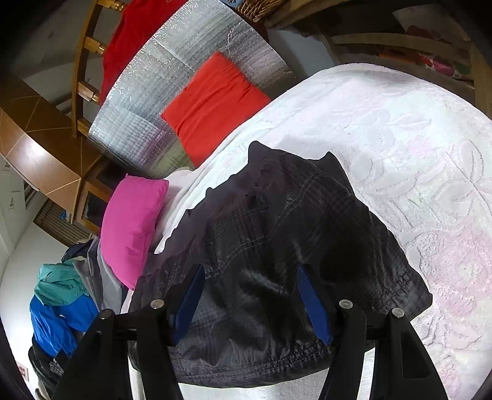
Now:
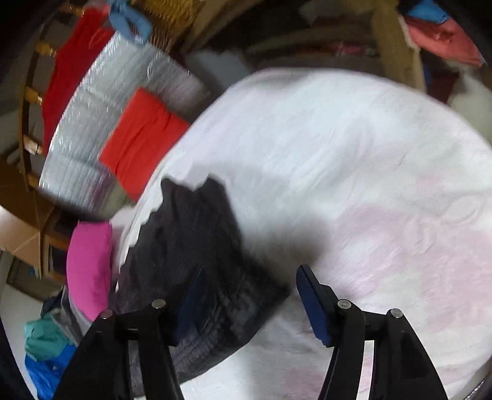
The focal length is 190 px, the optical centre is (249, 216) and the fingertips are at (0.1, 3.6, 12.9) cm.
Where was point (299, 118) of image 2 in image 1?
[415, 123]
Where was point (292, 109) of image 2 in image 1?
[405, 110]
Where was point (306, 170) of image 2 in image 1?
[428, 179]
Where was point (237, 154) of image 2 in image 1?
[348, 140]
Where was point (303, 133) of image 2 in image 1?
[422, 140]
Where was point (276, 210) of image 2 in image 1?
[401, 212]
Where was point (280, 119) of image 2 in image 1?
[394, 117]
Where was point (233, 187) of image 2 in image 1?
[349, 172]
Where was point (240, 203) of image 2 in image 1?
[358, 191]
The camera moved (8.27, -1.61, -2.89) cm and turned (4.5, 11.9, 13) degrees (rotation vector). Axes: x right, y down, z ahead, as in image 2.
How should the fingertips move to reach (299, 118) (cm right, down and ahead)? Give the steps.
In image 1: (415, 123)
Lens distortion: too large to triangulate
Depth by eye ≈ 23.2 cm
Right of the camera ≈ 7.0 cm
Down from the camera ≈ -13.7 cm
Offset = (right, down, depth) − fingertips = (7.0, -13.7, 23.2) − (0.1, 3.6, 12.9) = (6.9, -17.3, 10.3) cm
Between the fingers? no
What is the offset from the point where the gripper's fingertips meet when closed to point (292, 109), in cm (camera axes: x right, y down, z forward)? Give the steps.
In image 1: (405, 110)
Lens distortion: too large to triangulate
Depth by eye ≈ 24.9 cm
Right of the camera ≈ 6.5 cm
Down from the camera ≈ -16.2 cm
Offset = (right, down, depth) − fingertips = (6.5, -16.2, 24.9) − (0.1, 3.6, 12.9) = (6.4, -19.8, 12.0) cm
Between the fingers? no
